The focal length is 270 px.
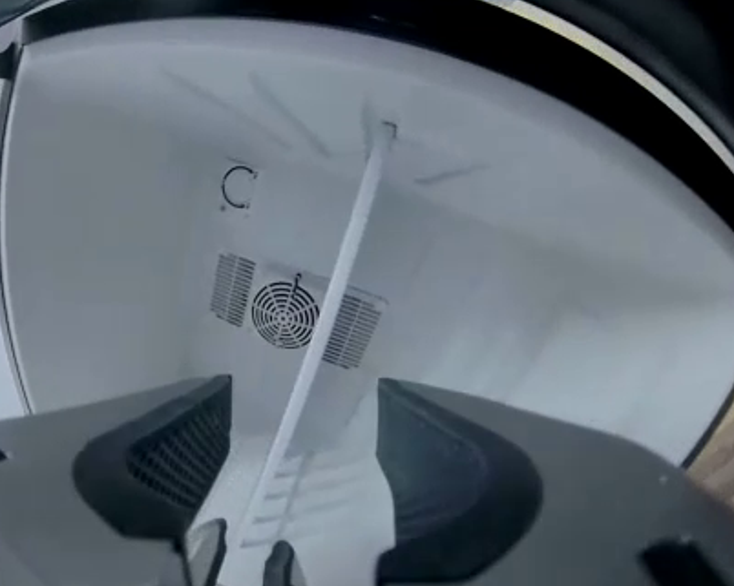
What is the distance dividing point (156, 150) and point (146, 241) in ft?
0.287

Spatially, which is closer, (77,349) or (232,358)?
(77,349)

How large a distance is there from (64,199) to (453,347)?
0.374 meters

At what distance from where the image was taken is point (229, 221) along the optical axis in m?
0.266

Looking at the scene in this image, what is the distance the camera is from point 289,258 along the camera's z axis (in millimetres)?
278

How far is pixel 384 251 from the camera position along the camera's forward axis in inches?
11.00

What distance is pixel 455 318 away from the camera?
0.300 meters

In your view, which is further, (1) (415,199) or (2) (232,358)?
(2) (232,358)

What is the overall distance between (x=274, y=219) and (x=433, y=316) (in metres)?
0.197

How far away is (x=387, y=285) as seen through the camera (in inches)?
11.43

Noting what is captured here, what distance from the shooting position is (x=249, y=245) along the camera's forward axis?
0.899 ft

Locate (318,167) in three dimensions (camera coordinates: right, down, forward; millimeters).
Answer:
(-44, -124, 248)

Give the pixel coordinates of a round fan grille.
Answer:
[282,309]

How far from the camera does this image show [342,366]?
31.8 centimetres

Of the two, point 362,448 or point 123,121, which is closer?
point 123,121

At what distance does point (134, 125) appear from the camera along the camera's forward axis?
132 mm

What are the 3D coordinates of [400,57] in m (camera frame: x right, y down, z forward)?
(0.012, -0.059, 0.056)

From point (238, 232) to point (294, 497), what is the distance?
309 mm
